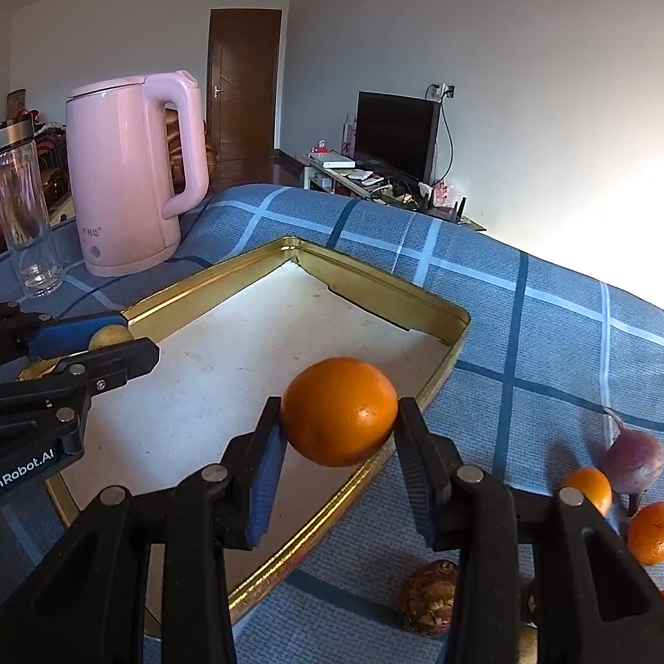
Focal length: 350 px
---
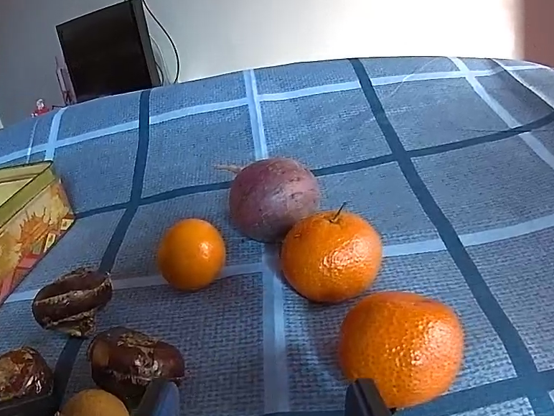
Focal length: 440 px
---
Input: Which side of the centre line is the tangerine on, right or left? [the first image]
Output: Right
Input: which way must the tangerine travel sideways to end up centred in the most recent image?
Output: Right
